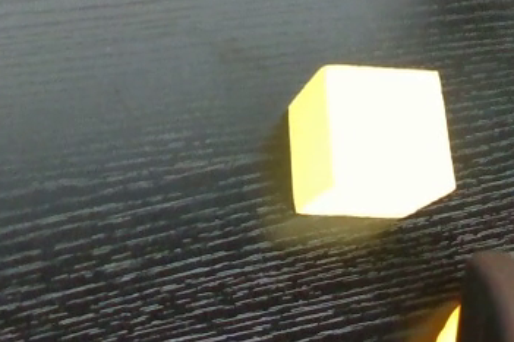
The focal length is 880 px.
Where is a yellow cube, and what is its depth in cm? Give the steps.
Pixel: (369, 132)
Edges: (290, 142), (448, 142)
Size in the image = 448 - 290 = 158 px
Physical size ≈ 4.9 cm
Depth = focal length · physical size / size in the image = 880 · 4.9 / 158 = 27.3 cm
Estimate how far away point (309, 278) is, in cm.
27.2
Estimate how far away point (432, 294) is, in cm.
27.7
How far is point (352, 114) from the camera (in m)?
0.256
